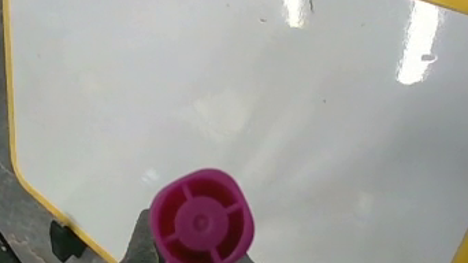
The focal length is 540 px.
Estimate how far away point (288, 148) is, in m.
0.217
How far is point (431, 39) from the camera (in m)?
0.170
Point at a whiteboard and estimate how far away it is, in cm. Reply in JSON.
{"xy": [374, 103], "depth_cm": 18.9}
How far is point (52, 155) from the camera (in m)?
0.341
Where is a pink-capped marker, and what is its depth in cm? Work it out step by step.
Location: (201, 214)
Edge pixels: (154, 239), (253, 223)
Apparent size = √((253 - 154)² + (239 - 223)²) = 100 px
Real size ≈ 1.7 cm
Distance from the camera = focal length · real size / apparent size = 540 · 1.7 / 100 = 9.2 cm
